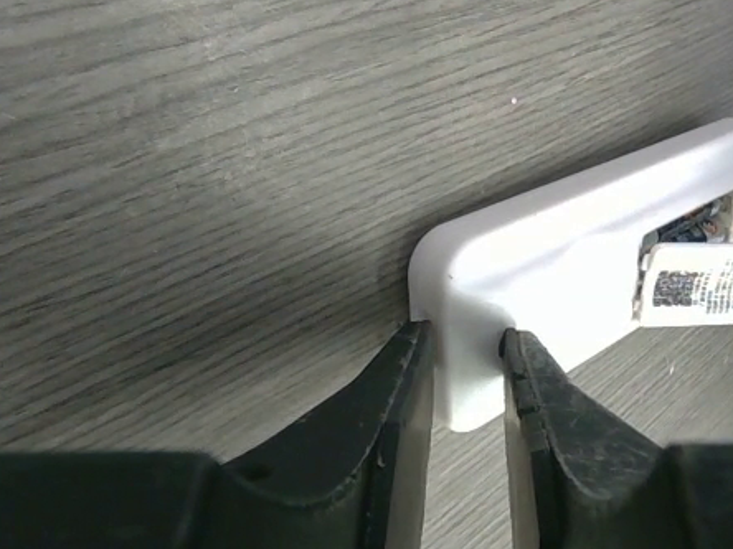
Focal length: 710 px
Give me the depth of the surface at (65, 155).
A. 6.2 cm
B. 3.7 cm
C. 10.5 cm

C. 10.5 cm

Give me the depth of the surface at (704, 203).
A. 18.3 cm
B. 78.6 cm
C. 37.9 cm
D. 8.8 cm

A. 18.3 cm

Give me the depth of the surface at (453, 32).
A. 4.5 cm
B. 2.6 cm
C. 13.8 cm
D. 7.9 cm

C. 13.8 cm

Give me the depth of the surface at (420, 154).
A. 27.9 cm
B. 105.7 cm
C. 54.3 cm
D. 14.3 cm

D. 14.3 cm

